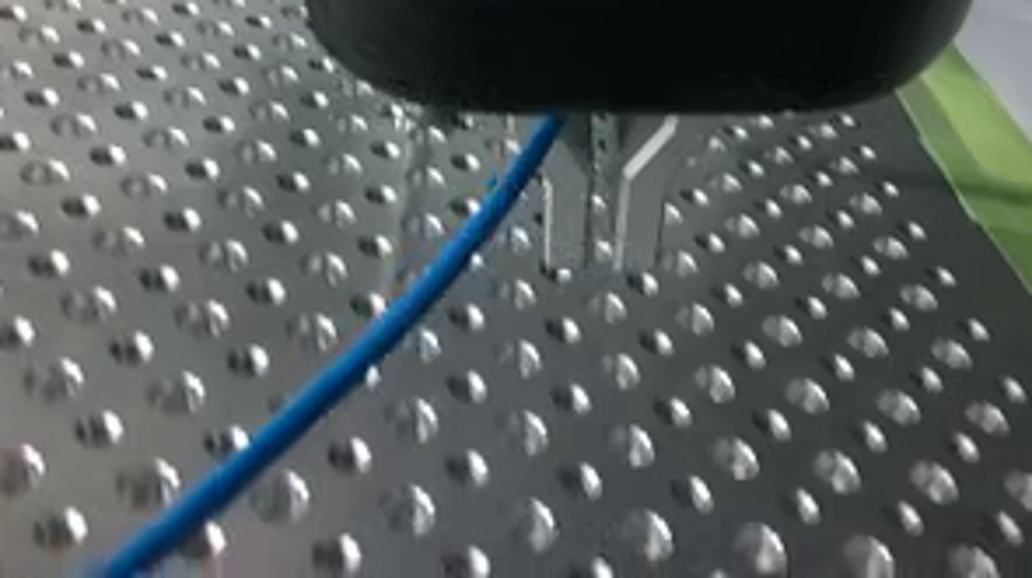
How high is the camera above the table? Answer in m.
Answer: 0.135 m
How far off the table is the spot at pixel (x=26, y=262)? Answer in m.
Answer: 0.000 m
